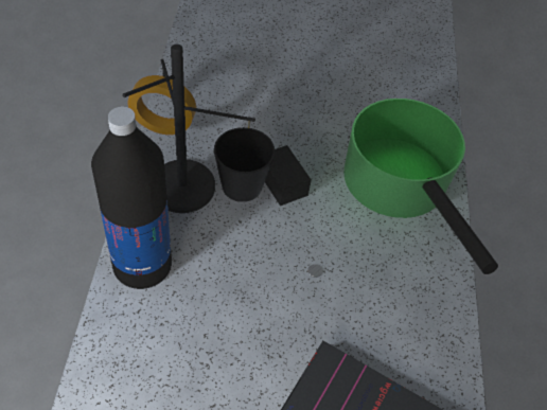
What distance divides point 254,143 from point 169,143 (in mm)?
237

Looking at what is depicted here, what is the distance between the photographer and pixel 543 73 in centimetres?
229.7

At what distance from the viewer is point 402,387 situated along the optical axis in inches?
34.87

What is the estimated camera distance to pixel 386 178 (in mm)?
1016

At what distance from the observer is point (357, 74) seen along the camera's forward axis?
4.181ft

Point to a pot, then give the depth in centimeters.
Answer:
[409, 154], 116.0 centimeters

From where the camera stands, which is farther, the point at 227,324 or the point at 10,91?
the point at 10,91

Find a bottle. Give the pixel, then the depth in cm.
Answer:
[133,201], 80.4 cm

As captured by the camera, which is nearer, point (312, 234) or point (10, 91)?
point (312, 234)

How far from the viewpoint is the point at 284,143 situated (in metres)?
1.16

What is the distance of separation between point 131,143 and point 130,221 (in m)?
0.12

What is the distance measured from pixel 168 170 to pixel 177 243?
13.4 centimetres

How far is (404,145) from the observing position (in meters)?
1.17

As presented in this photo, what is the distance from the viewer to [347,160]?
109.6cm

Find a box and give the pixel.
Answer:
(287, 177)

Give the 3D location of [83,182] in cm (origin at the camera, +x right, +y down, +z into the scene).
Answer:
(-53.7, -6.3, 188.7)

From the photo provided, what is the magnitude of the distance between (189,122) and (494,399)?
3.346 feet

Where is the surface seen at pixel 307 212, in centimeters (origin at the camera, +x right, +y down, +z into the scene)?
(5.3, 1.1, 107.6)

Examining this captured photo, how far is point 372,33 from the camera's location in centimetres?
134.9
